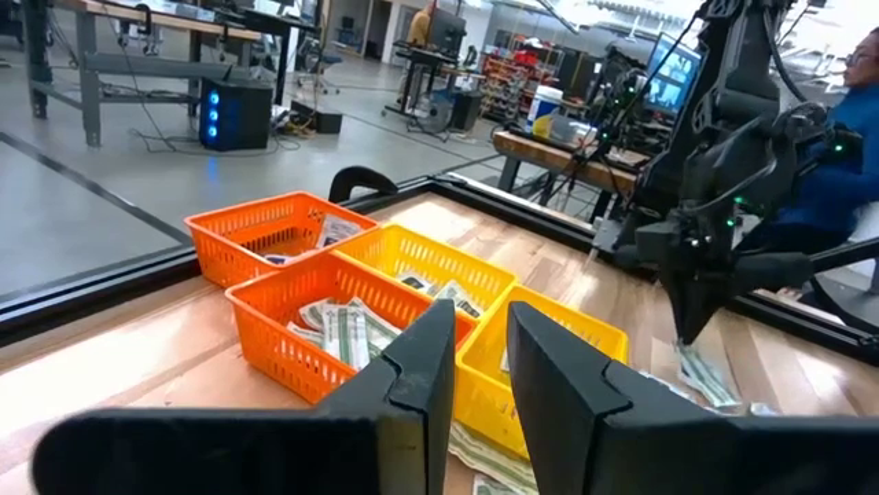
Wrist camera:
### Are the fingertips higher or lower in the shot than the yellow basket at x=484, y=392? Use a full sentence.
The fingertips are higher in the shot.

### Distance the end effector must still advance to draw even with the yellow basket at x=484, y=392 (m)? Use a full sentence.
Projected onto the approach axis, the distance from the fingertips to the yellow basket at x=484, y=392 comes to 0.151 meters.

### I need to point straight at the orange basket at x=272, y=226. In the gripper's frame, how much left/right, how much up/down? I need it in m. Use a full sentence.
To line the gripper up with the orange basket at x=272, y=226 in its own frame, it should move 0.196 meters to the left and 0.084 meters down.

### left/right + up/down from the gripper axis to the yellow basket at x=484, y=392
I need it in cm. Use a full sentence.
The alignment correction needed for the yellow basket at x=484, y=392 in the gripper's own frame is 1.7 centimeters to the right and 13.6 centimeters down.

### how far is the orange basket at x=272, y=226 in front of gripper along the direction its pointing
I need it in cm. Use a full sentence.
To be level with the orange basket at x=272, y=226, the gripper must still advance 36.2 centimeters.

